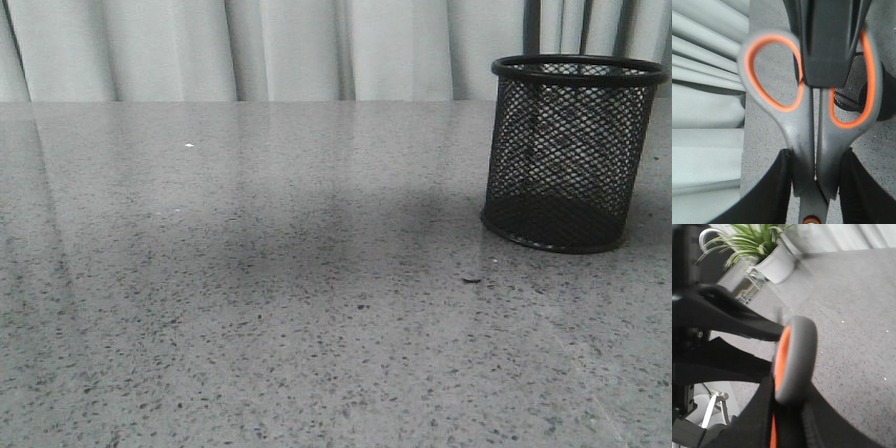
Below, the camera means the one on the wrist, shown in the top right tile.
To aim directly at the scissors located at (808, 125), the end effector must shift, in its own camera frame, up.
